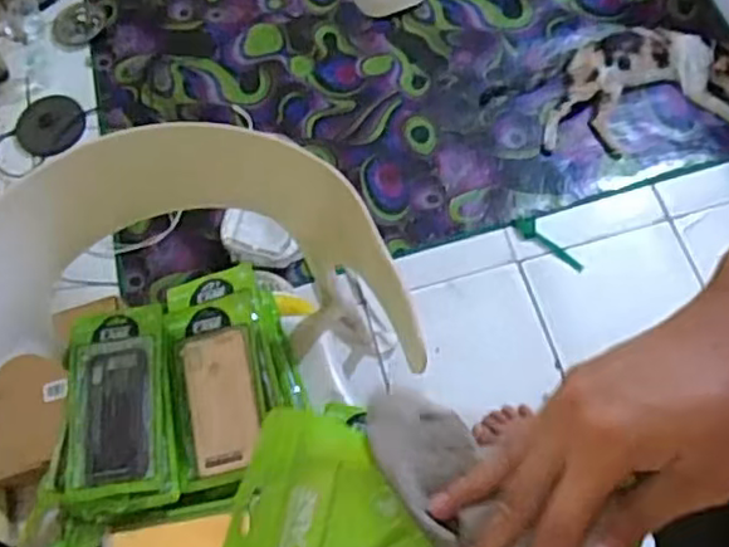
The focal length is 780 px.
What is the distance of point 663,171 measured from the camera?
1.587 m

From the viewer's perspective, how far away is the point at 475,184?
5.047 feet

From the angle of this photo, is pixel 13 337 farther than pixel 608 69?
No

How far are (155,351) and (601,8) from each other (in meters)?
1.278

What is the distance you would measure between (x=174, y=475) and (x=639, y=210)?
3.320ft

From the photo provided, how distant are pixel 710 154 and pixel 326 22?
84.6 cm

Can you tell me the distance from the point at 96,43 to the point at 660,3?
4.082 ft

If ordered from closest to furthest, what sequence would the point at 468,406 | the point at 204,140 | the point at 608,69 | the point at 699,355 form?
1. the point at 699,355
2. the point at 204,140
3. the point at 468,406
4. the point at 608,69

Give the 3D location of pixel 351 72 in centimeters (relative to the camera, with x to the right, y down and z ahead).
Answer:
(-2.8, -43.1, 164.9)

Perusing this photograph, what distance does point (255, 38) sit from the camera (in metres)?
1.706

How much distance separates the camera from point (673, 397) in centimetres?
31.7

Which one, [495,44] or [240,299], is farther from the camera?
[495,44]

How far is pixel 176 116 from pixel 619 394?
1458 millimetres

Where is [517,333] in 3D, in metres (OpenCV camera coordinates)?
(0.273, 0.106, 1.423)

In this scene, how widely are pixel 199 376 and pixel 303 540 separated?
0.533 meters

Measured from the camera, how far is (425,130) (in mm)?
1593

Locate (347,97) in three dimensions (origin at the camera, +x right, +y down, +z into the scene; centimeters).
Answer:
(-3.6, -37.1, 162.6)

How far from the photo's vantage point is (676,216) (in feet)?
4.855

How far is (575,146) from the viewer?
1550 millimetres

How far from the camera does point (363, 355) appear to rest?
1.396 m

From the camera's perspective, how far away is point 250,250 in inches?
57.03

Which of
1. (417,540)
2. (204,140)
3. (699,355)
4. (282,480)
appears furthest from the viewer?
(204,140)
